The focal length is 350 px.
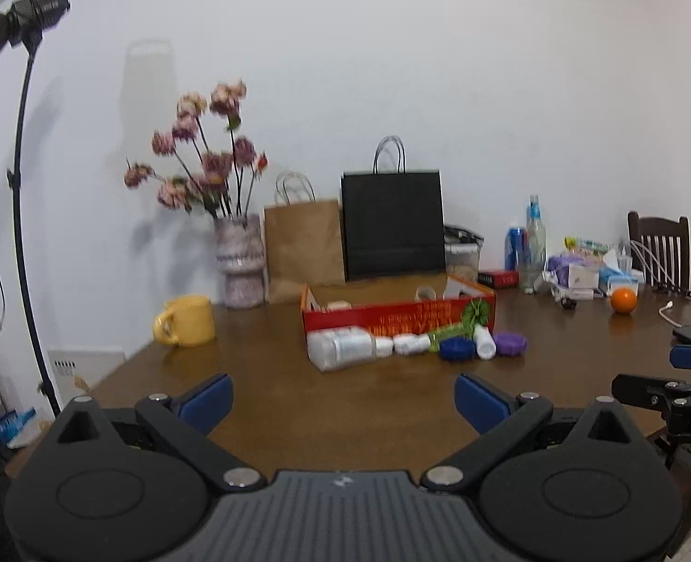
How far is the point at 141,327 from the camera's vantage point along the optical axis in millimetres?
996

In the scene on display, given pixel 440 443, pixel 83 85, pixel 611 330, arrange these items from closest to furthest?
pixel 440 443, pixel 611 330, pixel 83 85

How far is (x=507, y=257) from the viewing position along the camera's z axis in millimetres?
989

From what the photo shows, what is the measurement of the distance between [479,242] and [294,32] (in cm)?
83.8

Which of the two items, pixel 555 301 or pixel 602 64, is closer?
pixel 555 301

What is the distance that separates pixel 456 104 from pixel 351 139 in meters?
0.348

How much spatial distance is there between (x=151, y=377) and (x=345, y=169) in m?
0.731

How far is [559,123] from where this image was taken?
933 millimetres

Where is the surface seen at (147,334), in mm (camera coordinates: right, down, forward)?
(-652, 172, 1002)

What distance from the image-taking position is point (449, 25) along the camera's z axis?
0.871 metres

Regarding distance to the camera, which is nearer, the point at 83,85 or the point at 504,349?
the point at 504,349

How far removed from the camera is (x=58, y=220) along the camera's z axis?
36.09 inches

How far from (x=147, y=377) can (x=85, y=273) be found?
79.1cm

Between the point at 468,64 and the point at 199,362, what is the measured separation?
109.9 centimetres

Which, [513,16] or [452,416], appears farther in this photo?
[513,16]

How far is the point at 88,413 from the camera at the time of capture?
70 millimetres

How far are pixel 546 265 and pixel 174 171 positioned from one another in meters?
1.094

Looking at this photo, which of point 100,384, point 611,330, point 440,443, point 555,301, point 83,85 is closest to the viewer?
point 440,443

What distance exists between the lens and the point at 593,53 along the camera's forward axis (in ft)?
2.897

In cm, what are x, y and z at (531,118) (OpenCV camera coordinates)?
(60.7, -53.7, 93.0)

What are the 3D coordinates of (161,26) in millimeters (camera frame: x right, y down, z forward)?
(-629, -879, 825)

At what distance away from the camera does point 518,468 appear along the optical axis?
0.056 meters

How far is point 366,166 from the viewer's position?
946 millimetres
